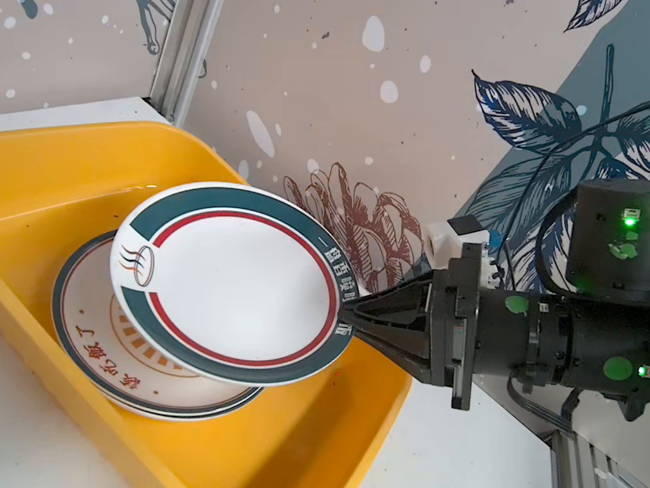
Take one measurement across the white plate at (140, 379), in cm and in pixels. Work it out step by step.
Actual size: about 15.6 cm
Opposite edges: (63, 265), (207, 418)
Size in the image = sqrt((207 - 63)^2 + (418 - 265)^2) = 210 px
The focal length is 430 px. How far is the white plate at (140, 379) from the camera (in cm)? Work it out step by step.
Depth = focal length * actual size / size in the image = 430 * 15.6 / 210 = 31.9 cm
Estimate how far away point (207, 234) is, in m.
0.345
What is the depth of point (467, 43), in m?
0.469
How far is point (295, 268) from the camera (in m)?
0.360
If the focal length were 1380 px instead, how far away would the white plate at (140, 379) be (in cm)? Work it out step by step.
Depth = focal length * actual size / size in the image = 1380 * 15.6 / 210 = 102.5 cm
